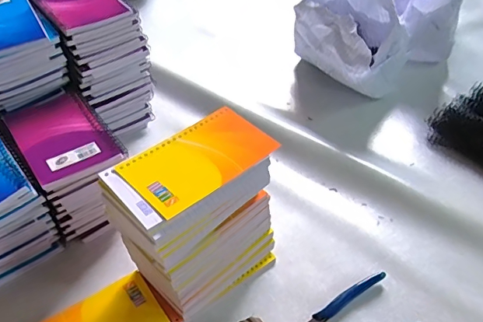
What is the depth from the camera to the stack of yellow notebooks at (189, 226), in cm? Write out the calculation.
Edges: (118, 231), (279, 143)
Physical size parallel to the image plane ~ 18.2 cm
Apparent size = sqrt((279 - 118)**2 + (231 - 143)**2) = 183 px
Focal length ~ 440 px
Distance from the camera = focal length * physical size / apparent size = 440 * 18.2 / 183 = 43.8 cm
